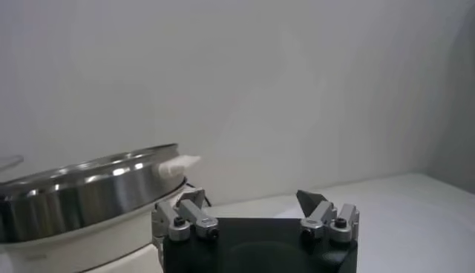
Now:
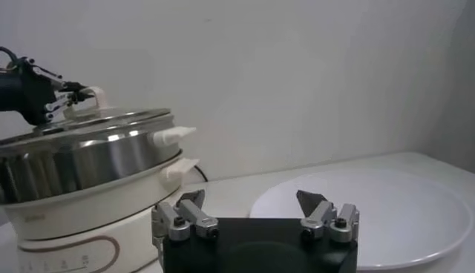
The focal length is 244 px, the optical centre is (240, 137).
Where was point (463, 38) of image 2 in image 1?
[456, 62]
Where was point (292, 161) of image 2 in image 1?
[295, 184]
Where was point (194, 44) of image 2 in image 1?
[196, 72]
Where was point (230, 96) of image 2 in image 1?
[232, 121]
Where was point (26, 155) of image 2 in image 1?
[30, 193]
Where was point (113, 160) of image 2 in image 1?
[119, 195]
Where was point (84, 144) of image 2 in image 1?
[90, 179]
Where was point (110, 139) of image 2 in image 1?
[115, 173]
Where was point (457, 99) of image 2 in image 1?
[455, 121]
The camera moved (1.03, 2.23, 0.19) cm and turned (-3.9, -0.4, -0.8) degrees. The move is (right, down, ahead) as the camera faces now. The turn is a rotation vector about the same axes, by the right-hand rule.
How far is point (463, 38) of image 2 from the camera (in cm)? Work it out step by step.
Match in image 1: (456, 62)
Lens distortion: small
Corrected for the turn = (456, 62) rotated by (3.9, 0.4, 0.8) degrees = (465, 46)
Parallax in y = 46 − 38 = 8 px, too small to triangulate
Estimated depth ≈ 61.4 cm
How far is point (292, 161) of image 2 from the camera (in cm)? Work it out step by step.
Match in image 1: (295, 184)
Lens distortion: small
Corrected for the turn = (295, 184) rotated by (3.9, 0.4, 0.8) degrees = (296, 168)
Parallax in y = 168 − 161 = 7 px, too small to triangulate
Estimated depth ≈ 70.2 cm
